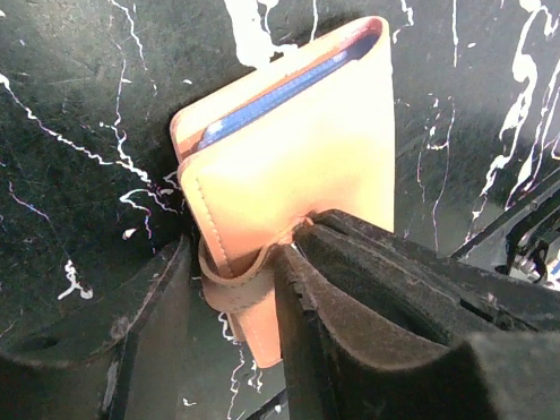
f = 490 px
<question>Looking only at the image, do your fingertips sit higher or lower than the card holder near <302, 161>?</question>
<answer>lower</answer>
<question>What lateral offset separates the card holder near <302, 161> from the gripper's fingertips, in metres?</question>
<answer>0.021 m right</answer>
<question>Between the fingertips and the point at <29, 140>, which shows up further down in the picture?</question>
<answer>the fingertips</answer>
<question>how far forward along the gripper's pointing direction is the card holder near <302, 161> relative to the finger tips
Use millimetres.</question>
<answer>~13 mm</answer>
